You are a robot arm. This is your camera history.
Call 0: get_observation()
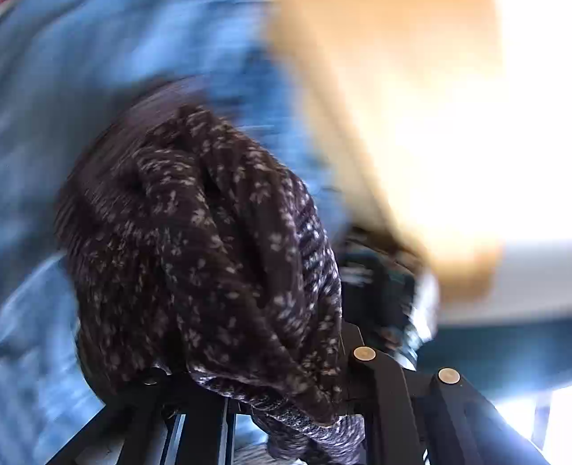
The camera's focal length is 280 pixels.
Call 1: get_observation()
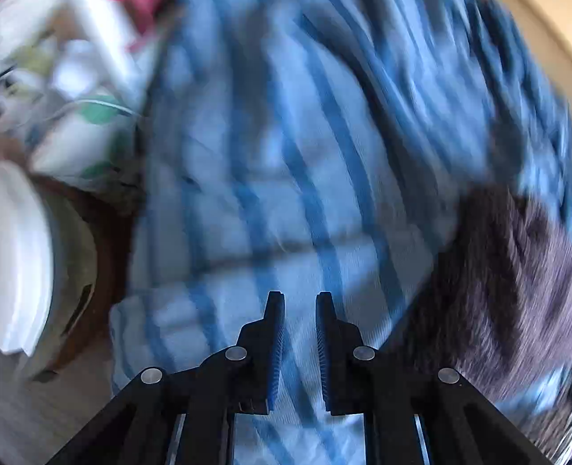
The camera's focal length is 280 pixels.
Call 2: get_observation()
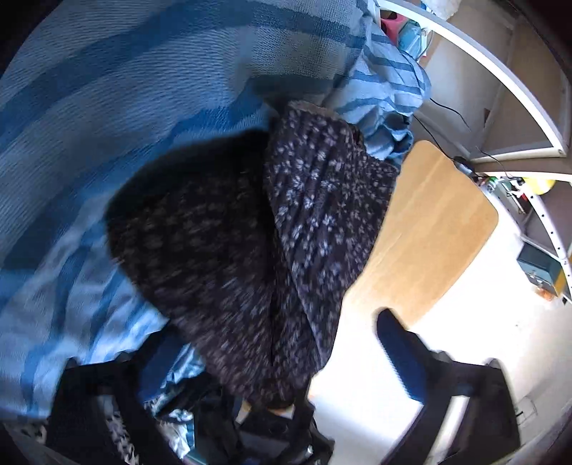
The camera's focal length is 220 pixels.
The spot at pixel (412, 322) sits 21 in from the camera.
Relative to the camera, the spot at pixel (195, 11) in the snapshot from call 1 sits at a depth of 7 in.
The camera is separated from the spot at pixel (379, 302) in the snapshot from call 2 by 22 in.
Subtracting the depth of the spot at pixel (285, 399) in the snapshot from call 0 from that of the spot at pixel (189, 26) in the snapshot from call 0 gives 7 in.
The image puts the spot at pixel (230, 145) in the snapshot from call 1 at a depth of 7 in.
